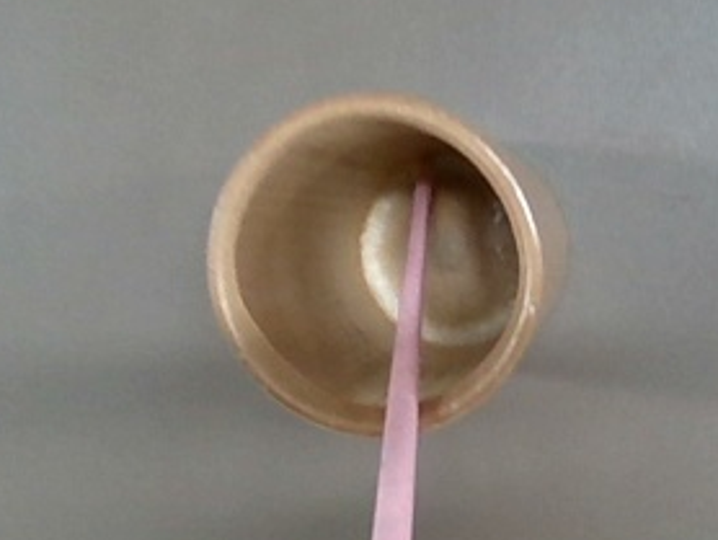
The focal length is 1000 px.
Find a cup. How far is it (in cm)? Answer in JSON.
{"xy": [308, 231], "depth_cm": 30.7}
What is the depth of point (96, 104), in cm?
37.0
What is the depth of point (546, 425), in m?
0.362
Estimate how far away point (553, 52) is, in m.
0.351
